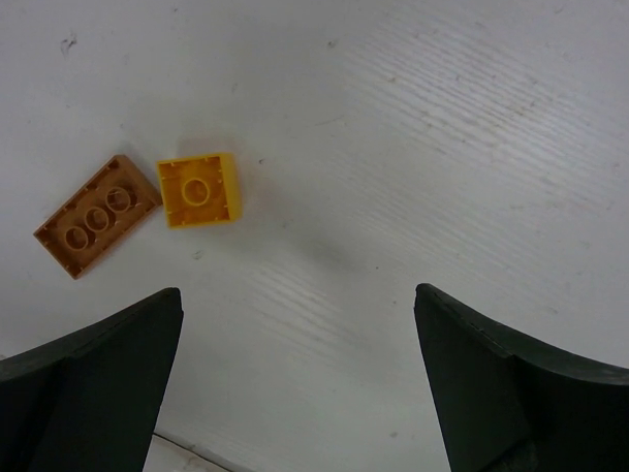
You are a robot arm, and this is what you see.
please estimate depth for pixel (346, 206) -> The depth is 20.5 cm.
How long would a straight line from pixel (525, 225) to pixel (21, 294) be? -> It's about 27.5 cm.
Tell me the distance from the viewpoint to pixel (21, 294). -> It's 22.8 cm away.
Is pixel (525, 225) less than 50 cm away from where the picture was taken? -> Yes
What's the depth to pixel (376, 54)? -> The depth is 18.9 cm.
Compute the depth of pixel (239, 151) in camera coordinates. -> Roughly 20.3 cm.
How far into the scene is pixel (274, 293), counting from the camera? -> Maybe 21.8 cm.
